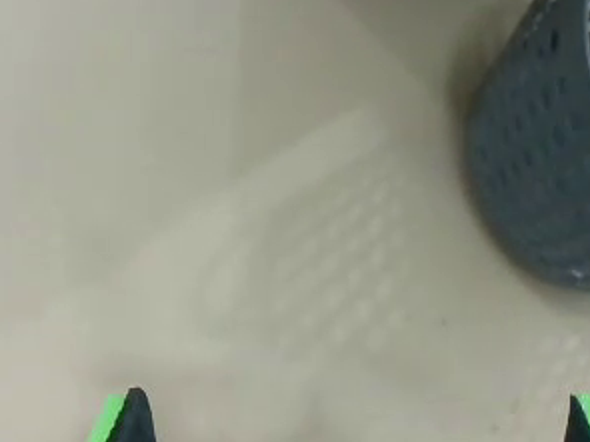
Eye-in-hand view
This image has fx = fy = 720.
Which is farther out, point (25, 253) or point (451, 55)?
(A) point (451, 55)
(B) point (25, 253)
-> (A)
How far away does point (373, 157) sit from the point where this was shot?
(A) 27.4 in
(B) 38.5 in
(C) 19.5 in
-> (C)
Say the depth of point (325, 7).
(A) 9.0 in
(B) 20.3 in
(C) 13.5 in
(D) 6.0 in
-> (B)
For this image, determine the depth of point (385, 37).
(A) 10.8 in
(B) 38.8 in
(C) 20.4 in
(D) 5.7 in
-> (C)
Compute the depth of point (267, 69) in camera coordinates.
(A) 11.4 in
(B) 19.5 in
-> (B)
How far does the camera sit from point (313, 191)?
(A) 19.0 in
(B) 10.4 in
(C) 34.7 in
(D) 63.2 in
-> (A)
how far apart point (313, 191) and point (373, 157)
(A) 2.0 in
(B) 1.2 in
-> (A)
